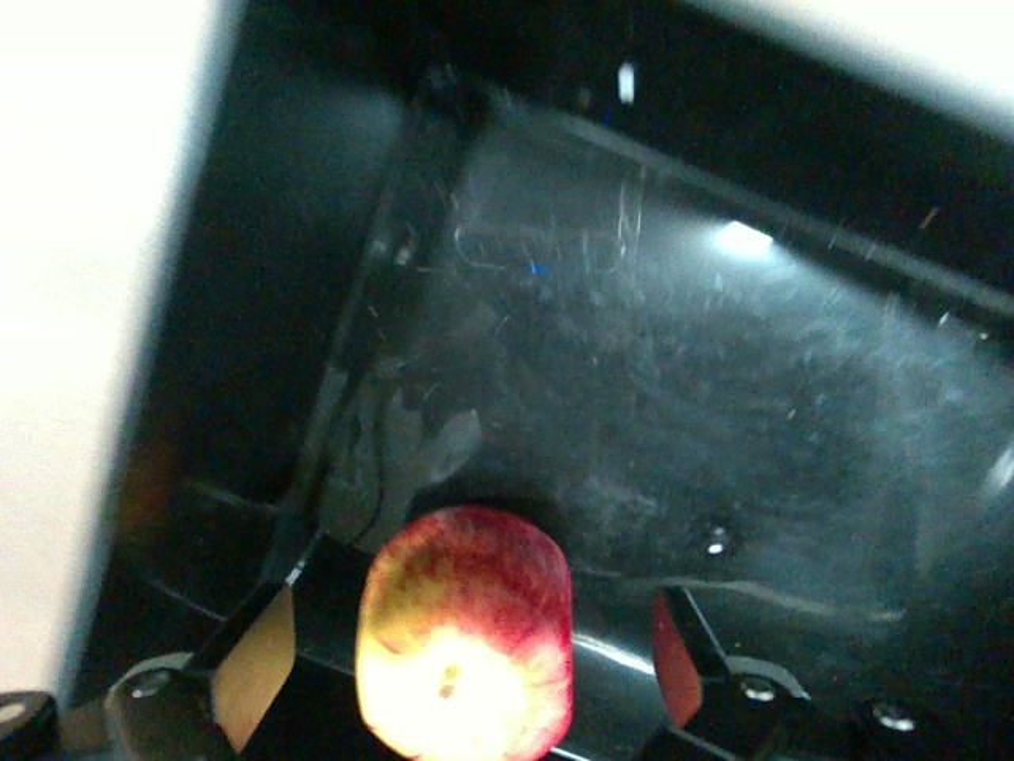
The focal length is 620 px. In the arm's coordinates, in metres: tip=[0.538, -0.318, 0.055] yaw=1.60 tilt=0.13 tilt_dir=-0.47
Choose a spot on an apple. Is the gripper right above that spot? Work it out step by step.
Apple: at (466, 619)
Going straight down, the gripper lands at: (473, 619)
Offset right in the picture: about -0.002 m
Offset up in the picture: about 0.001 m
Picture right, in the arm's axes = (cos(yaw), sin(yaw)) = (cos(1.60), sin(1.60)) = (-0.029, 1.000)
Picture up, in the arm's axes = (-sin(yaw), cos(yaw)) = (-1.000, -0.029)
Move = offset right * picture right + offset up * picture up = -0.002 * (-0.029, 1.000) + 0.001 * (-1.000, -0.029) = (-0.001, -0.002) m
Target = tip + move = (0.538, -0.318) + (-0.001, -0.002) = (0.537, -0.320) m
Length of the move = sqrt((-0.001)^2 + (-0.002)^2) = 0.002 m
Lined up (within 0.02 m)? 0.002 < 0.02, so yes
